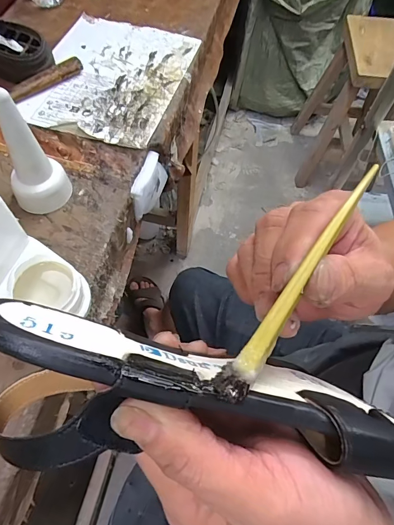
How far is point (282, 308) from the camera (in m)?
0.148
